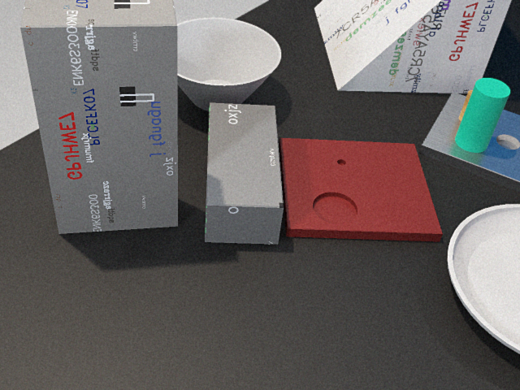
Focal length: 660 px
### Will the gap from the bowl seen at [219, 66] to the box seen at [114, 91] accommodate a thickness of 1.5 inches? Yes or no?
yes

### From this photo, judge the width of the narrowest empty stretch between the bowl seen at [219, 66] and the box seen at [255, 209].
0.5 inches

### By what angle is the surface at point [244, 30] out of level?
62°

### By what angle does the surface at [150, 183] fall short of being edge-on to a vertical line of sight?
0°

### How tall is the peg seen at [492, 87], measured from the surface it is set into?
2.1 inches

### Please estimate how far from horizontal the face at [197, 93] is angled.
58°

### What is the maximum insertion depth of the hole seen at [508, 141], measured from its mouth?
0.2 inches

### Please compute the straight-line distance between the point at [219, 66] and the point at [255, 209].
7.9 inches

